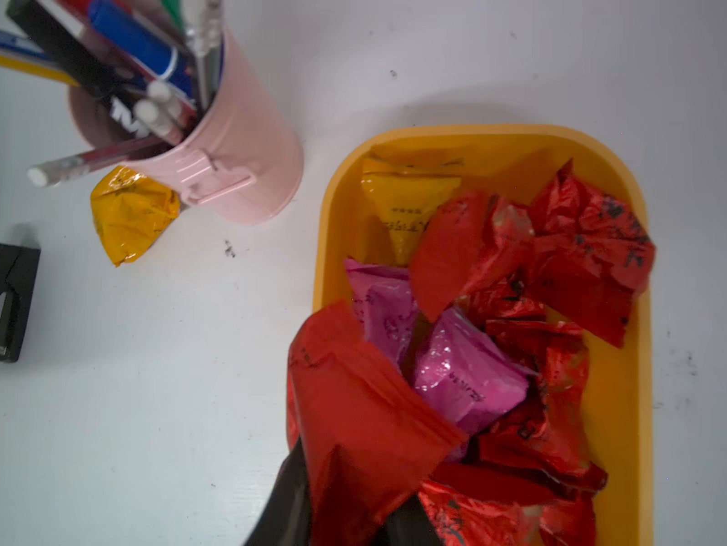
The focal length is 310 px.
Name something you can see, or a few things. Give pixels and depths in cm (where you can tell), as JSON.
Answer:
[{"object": "heaped yellow storage box", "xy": [455, 132], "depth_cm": 17.5}, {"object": "red tea bag", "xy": [357, 407]}]

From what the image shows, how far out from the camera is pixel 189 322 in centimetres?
24.5

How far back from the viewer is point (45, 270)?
260 millimetres

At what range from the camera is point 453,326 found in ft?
0.551

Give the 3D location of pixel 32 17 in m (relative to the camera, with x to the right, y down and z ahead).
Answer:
(-0.137, -0.098, 0.113)

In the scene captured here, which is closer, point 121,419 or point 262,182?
point 262,182

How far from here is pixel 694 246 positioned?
0.729ft

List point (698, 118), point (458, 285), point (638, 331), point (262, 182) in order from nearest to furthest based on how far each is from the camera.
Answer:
point (458, 285)
point (638, 331)
point (262, 182)
point (698, 118)

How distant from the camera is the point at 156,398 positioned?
24.1 centimetres

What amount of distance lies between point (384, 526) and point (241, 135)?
16.6 cm

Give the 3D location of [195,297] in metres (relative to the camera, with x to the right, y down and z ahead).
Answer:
(-0.143, 0.020, 0.246)

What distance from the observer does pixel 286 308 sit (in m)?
0.240

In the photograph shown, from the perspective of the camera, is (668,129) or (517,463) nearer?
(517,463)

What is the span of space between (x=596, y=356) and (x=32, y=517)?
0.448 meters

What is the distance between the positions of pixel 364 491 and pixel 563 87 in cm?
28.3

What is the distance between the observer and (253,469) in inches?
9.08

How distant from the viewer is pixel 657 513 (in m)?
0.210

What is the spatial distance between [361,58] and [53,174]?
0.231 m
